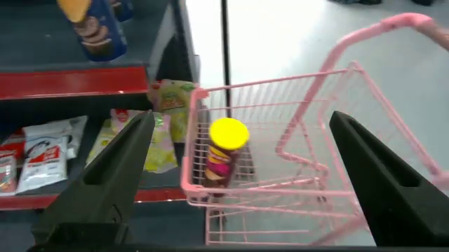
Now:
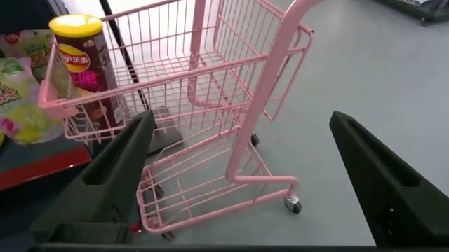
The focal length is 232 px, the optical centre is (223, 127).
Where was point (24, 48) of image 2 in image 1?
[163, 94]
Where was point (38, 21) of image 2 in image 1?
[177, 72]
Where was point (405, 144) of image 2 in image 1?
out of view
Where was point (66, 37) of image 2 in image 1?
[221, 147]
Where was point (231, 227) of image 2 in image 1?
out of view
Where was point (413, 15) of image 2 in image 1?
out of view
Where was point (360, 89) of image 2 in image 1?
out of view
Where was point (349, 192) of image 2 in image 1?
out of view
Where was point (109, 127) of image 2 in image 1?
[221, 202]
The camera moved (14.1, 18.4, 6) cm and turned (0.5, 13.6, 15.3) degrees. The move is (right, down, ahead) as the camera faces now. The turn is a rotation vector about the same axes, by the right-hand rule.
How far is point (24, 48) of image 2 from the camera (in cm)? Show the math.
Match in image 1: (163, 94)
Lens distortion: small
Corrected for the turn = (163, 94) rotated by (-0.5, -13.6, -15.3) degrees = (93, 119)
Shift in y = 119 - 48 = 71 px
Pixels from centre = 119 - 127 = -8 px
Depth = (focal length * move down - pixels from centre * move ahead) / shift = (232 * 18.4 - (-8) * 6) / 71 = (4268.8 - (-48)) / 71 = 4316.8 / 71 = 60.8 cm
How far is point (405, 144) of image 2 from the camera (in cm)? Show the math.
Match in image 1: out of view, so can't triangulate
Depth ≈ 125.2 cm
